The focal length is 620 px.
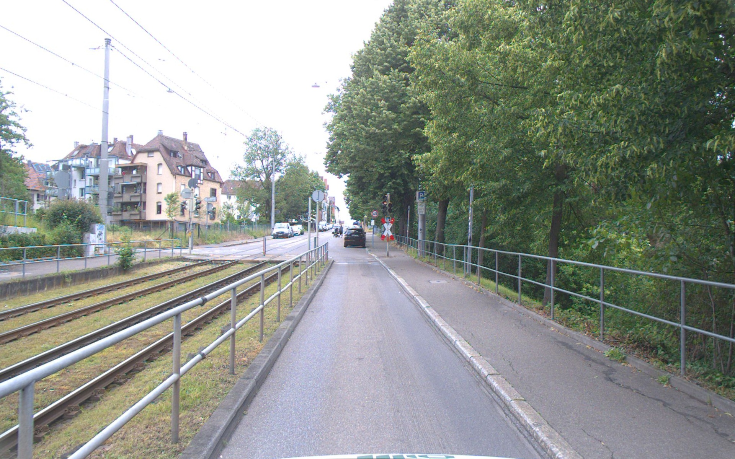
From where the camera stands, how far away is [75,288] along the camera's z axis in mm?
19927

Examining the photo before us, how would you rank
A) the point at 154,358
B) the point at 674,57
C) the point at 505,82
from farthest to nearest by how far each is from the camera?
the point at 505,82
the point at 154,358
the point at 674,57

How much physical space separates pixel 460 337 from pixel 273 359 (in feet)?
9.94

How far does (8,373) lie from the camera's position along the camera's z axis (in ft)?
29.1

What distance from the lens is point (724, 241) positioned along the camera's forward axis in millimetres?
7374

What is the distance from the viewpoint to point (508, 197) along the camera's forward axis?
13273 mm

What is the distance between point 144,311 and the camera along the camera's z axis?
15400 millimetres

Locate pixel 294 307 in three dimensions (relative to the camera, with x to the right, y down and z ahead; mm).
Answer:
(-1554, 1531, 12159)

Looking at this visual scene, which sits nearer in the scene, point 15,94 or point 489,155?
point 489,155

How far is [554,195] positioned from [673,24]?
8951 mm

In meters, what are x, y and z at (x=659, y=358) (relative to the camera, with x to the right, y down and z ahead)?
(3.38, 1.50, 7.31)

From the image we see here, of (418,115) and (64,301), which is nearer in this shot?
(64,301)

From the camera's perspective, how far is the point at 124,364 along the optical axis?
9.92 m

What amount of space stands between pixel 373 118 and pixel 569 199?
14146 mm

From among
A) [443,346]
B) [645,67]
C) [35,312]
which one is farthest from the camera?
[35,312]

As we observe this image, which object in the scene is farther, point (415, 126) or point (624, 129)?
point (415, 126)

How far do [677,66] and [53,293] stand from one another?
18443 millimetres

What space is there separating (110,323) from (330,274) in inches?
363

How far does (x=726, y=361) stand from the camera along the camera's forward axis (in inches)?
336

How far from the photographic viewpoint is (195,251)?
3853 cm

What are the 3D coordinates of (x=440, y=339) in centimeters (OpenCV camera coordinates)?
(98, 161, 917)

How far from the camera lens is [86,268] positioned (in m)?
22.0

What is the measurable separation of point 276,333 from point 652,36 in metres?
6.09
